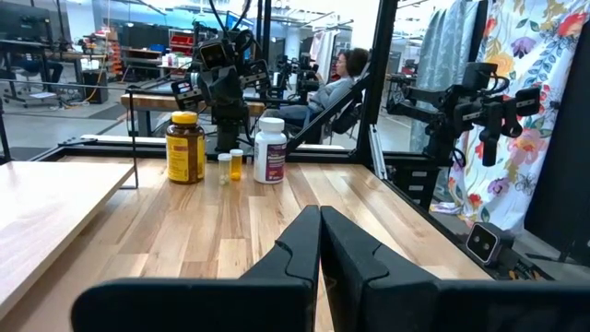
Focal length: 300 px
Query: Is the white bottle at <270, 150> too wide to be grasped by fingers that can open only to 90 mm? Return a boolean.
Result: false
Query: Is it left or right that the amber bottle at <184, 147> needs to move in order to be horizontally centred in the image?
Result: right
